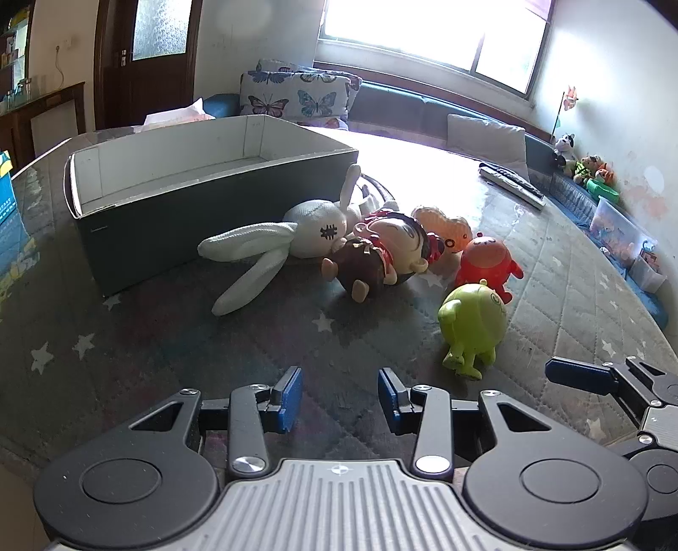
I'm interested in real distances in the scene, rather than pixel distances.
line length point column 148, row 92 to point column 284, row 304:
2.517 m
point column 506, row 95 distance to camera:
2.117 m
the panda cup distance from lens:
not visible
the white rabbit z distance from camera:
0.208 m
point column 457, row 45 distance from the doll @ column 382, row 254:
2.945 m
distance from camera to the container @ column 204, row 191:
0.201 m
